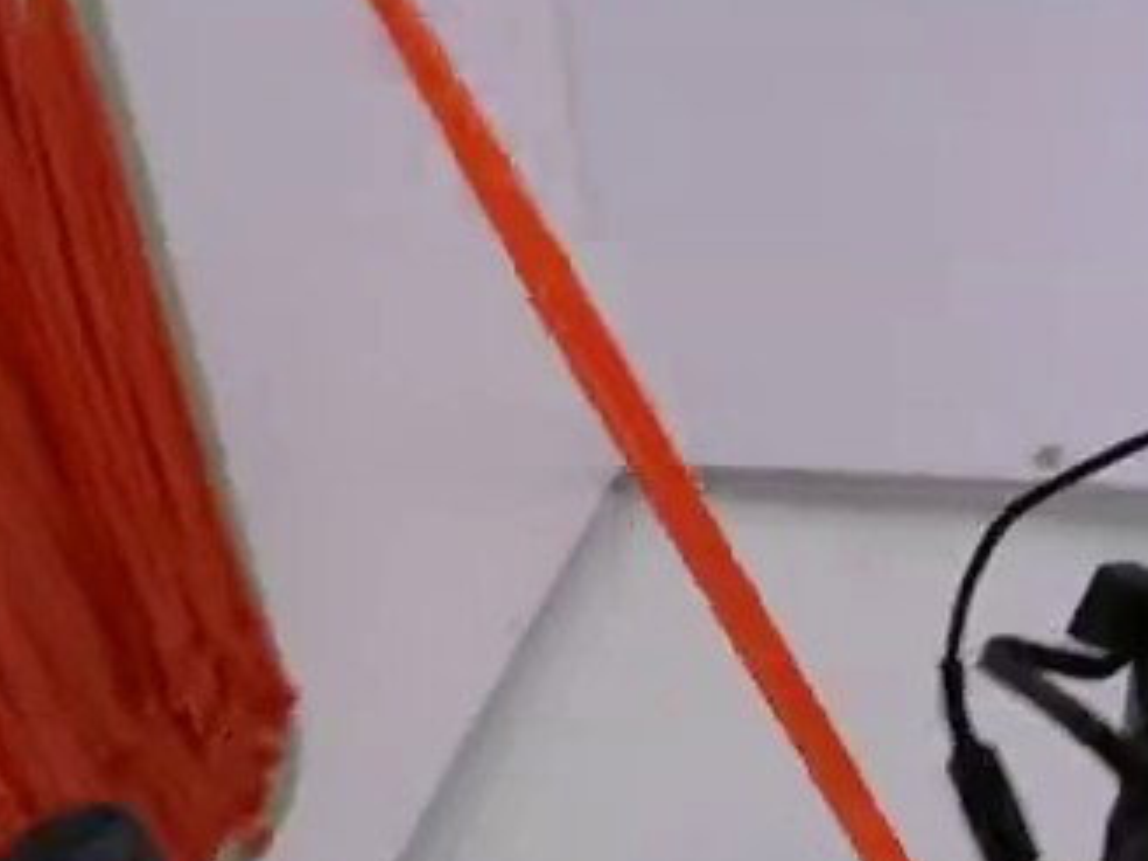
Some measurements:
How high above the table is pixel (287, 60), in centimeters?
About 0.0cm.

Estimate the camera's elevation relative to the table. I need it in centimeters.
About 29.3cm.

